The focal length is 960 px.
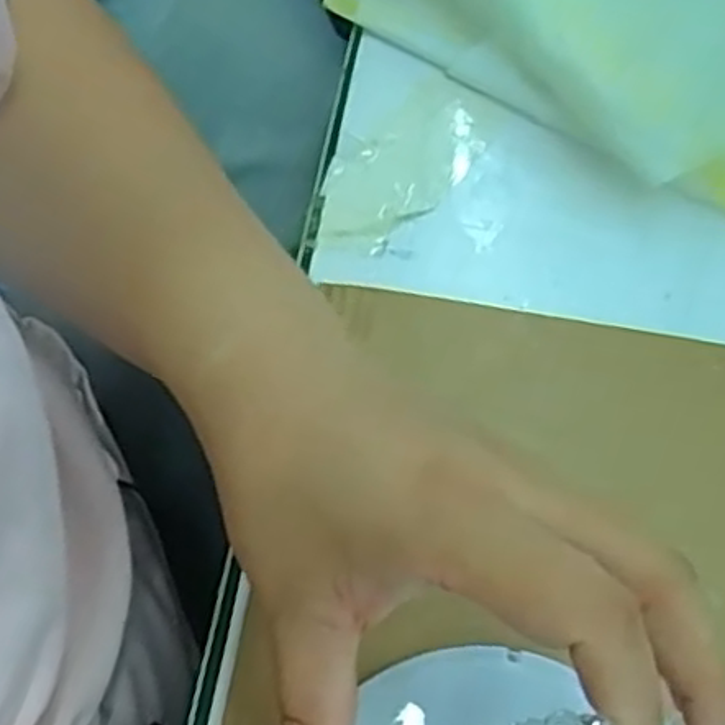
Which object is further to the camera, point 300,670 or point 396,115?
point 396,115

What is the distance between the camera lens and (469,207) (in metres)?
0.402

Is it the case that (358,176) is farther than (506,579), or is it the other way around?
(358,176)

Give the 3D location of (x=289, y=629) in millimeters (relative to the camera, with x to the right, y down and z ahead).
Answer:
(-17, 64, 230)

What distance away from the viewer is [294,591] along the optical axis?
9.07 inches

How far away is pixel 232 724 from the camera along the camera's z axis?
30.4 centimetres

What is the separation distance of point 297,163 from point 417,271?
0.803 feet

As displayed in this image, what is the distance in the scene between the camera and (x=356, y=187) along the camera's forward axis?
0.405 m

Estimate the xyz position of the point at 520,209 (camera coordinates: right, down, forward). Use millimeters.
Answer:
(67, -64, 402)

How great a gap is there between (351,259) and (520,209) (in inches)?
3.02

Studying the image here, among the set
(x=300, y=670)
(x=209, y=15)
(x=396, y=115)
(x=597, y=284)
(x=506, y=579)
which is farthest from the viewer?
(x=209, y=15)

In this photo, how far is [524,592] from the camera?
20.3 centimetres

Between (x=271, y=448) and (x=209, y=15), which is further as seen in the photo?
(x=209, y=15)

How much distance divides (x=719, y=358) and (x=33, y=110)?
26.9 centimetres

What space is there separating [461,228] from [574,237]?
0.047 m

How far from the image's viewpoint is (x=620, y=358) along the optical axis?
38.4 cm

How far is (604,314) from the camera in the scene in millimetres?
377

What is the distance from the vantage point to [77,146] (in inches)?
12.57

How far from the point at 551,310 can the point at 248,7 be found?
354 mm

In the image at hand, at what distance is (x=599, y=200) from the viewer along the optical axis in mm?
404

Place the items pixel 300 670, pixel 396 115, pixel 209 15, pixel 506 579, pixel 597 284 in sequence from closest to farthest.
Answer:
1. pixel 506 579
2. pixel 300 670
3. pixel 597 284
4. pixel 396 115
5. pixel 209 15

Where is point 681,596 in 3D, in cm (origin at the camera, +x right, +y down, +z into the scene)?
(7.1, 5.2, 21.2)

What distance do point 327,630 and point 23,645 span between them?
75 mm
